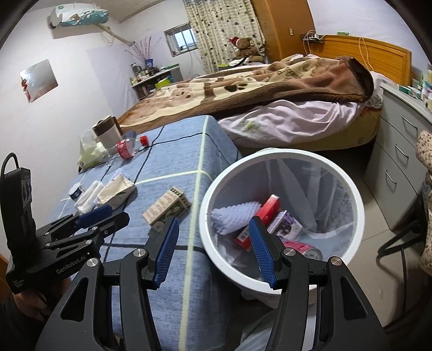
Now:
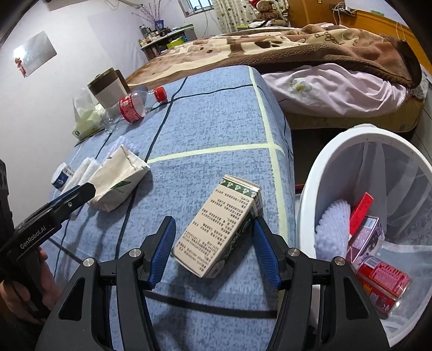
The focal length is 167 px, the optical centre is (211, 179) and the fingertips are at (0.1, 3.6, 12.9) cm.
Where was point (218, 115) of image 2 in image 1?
[176, 156]
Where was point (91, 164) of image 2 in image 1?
[99, 185]
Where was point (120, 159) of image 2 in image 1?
[119, 181]
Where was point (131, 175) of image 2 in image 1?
[125, 189]
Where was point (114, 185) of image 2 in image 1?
[115, 194]
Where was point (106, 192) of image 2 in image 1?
[110, 198]
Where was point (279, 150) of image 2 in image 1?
[203, 173]
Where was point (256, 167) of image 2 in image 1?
[188, 182]
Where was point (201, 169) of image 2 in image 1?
[162, 185]
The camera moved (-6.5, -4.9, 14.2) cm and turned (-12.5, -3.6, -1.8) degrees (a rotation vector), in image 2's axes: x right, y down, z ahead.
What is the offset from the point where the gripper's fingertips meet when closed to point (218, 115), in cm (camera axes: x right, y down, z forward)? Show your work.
Same point in image 1: (176, 156)
Lens distortion: too large to triangulate
Depth ≈ 21.9 cm
Right of the camera ≈ 0.9 cm
Down from the camera ≈ -8.8 cm
Offset = (right, down, depth) - fingertips = (0.9, -8.8, 21.9) - (0.1, 3.6, 12.9) = (0.8, -12.4, 9.0) cm
Would the fingertips close on that exact spot? no
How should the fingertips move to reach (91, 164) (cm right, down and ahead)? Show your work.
Same point in image 1: (99, 185)
Lens distortion: too large to triangulate
Depth ≈ 22.4 cm
Right of the camera ≈ -20.0 cm
Down from the camera ≈ -2.4 cm
Offset = (right, down, depth) - fingertips = (-20.0, -2.4, 22.4) - (0.1, 3.6, 12.9) = (-20.1, -6.0, 9.5) cm
Would the fingertips close on that exact spot? no
